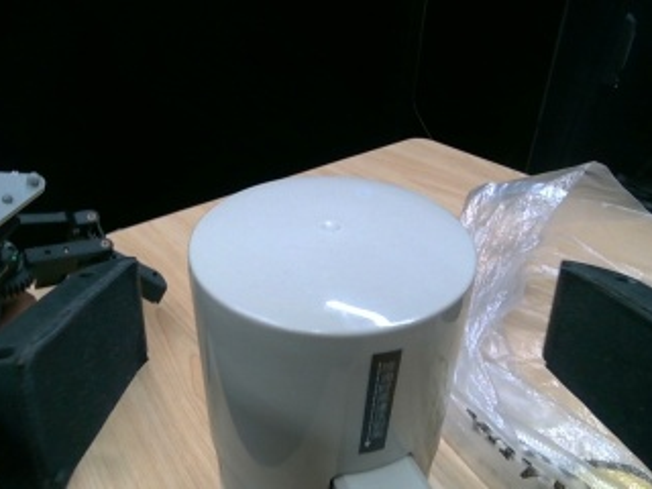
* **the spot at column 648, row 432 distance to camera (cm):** 7.5
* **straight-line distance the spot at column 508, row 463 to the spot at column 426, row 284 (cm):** 18.3
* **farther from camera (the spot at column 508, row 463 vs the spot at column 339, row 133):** spot at column 339, row 133
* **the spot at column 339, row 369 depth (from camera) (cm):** 7.0
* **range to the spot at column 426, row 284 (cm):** 7.6
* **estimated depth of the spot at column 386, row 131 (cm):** 156.9
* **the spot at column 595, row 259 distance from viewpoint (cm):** 32.6
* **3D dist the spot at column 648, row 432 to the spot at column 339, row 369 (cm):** 5.2
